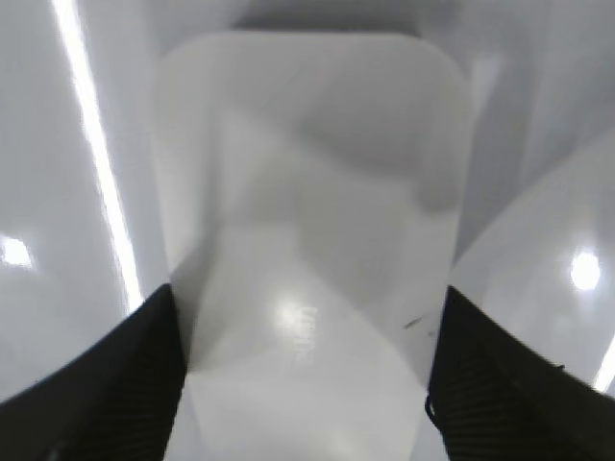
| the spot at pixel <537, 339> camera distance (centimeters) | 13.5 |
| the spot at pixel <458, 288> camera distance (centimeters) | 12.9 |
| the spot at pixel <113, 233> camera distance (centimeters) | 13.2 |
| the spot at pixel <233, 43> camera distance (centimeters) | 8.4 |
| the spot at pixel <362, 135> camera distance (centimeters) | 8.8 |
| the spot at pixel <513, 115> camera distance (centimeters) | 10.3 |
